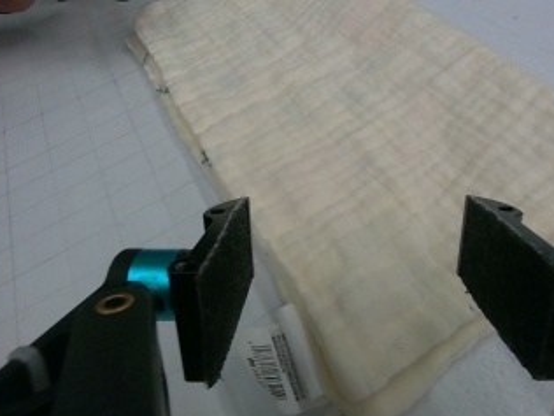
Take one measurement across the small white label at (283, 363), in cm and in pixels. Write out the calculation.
Physical span ≈ 2.0 cm
Edge pixels: (254, 375), (309, 353)
Span in pixels = √((309 - 254)² + (375 - 353)²) = 59 px
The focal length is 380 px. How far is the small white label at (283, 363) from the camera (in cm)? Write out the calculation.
Depth = focal length × physical span / span in pixels = 380 × 2.0 / 59 = 12.9 cm
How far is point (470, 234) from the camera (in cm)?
9.5
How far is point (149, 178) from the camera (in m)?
0.186
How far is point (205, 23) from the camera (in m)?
0.266
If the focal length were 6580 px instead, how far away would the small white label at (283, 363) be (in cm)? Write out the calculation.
Depth = focal length × physical span / span in pixels = 6580 × 2.0 / 59 = 223.1 cm
